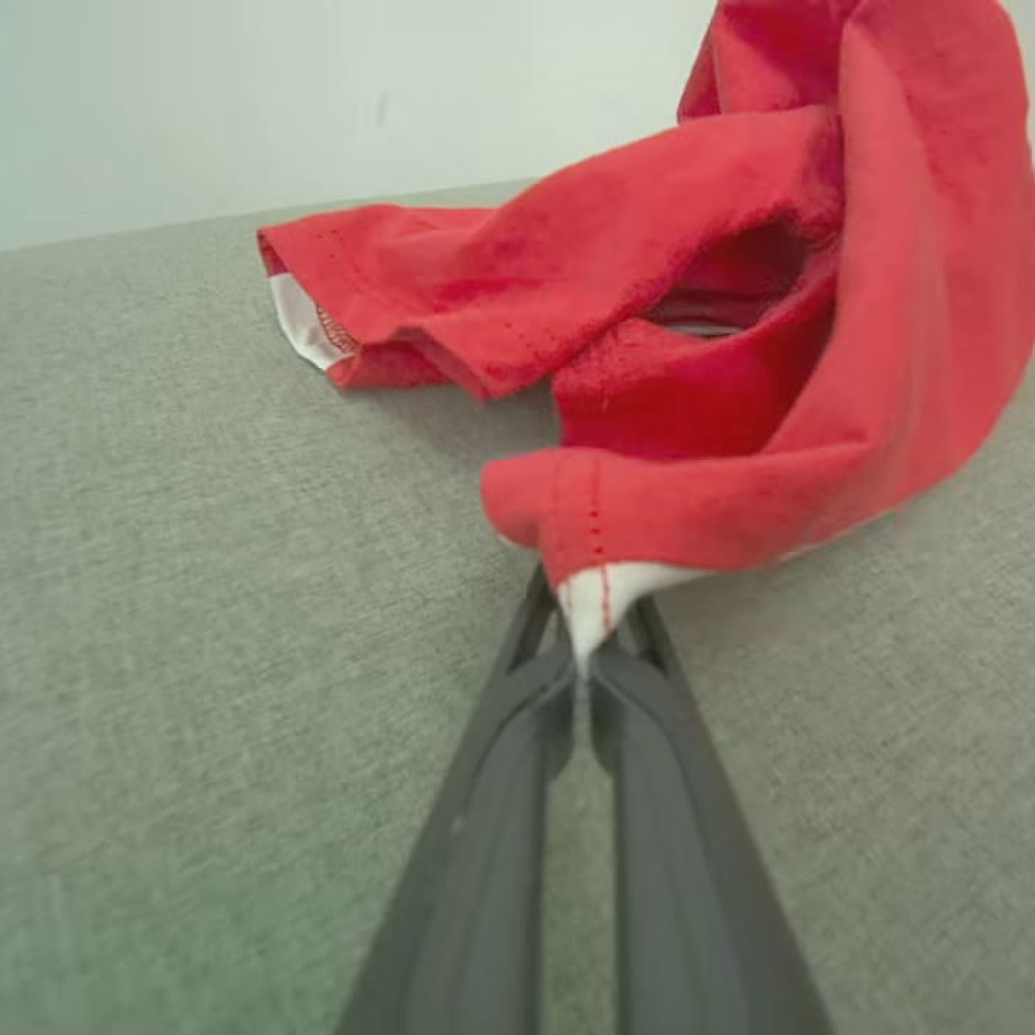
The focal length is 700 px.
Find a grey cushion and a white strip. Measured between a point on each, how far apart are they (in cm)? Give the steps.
Grey cushion: pixel (89, 580), depth ≈ 13.5 cm
White strip: pixel (301, 321), depth ≈ 19.6 cm
Difference in the image plane ≈ 6.8 cm
Depth difference = 19.6 - 13.5 = 6.1 cm
Total distance = √(difference in the image plane² + depth difference²) = √(6.8² + 6.1²) = 9.1 cm
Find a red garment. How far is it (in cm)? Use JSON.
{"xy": [818, 220], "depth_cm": 16.4}
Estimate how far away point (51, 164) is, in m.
0.364
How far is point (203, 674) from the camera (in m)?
0.123
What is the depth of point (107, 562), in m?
0.138
